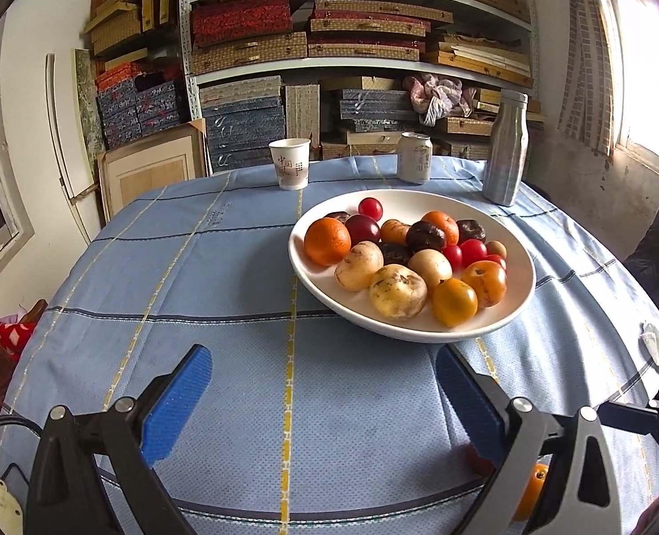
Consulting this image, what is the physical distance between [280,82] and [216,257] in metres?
1.21

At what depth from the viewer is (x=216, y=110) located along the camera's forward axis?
42.33 inches

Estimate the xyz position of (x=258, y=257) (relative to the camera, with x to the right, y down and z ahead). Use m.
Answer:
(-0.081, -0.011, 0.306)

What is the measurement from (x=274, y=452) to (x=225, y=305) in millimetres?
148

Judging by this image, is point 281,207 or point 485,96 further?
point 485,96

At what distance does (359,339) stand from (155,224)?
388 mm

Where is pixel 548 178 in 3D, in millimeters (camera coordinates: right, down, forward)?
(1343, -548, 1216)

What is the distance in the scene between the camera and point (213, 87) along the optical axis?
100.8 cm

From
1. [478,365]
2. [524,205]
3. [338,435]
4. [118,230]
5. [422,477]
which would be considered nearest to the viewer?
[422,477]

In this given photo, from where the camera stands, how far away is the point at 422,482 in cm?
12.0

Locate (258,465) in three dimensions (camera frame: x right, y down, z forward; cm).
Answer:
(-4.3, 12.3, 13.3)

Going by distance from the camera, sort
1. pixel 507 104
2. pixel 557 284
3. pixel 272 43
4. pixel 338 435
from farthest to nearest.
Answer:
1. pixel 272 43
2. pixel 507 104
3. pixel 557 284
4. pixel 338 435

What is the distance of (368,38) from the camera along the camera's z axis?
0.95 m

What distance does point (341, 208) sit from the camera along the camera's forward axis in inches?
13.38

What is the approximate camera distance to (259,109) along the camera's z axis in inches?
43.70

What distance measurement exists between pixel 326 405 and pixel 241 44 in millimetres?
1336

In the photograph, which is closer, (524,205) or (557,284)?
(557,284)

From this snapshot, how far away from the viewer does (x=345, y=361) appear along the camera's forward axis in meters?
0.20

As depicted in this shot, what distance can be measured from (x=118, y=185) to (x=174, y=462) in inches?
56.61

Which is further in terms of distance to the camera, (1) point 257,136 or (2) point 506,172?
(1) point 257,136

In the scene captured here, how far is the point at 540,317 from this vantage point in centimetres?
21.4

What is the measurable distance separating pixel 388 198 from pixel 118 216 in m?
0.51

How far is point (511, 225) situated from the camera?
1.168ft
